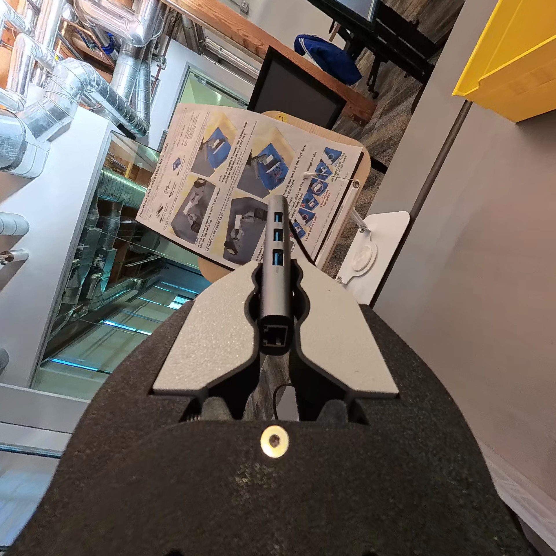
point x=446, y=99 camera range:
0.48 m
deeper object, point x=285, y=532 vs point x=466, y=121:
point x=466, y=121
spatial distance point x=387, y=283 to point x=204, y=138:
0.46 m
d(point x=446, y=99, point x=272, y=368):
2.72 m
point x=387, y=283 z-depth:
0.44 m
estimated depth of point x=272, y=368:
2.76 m
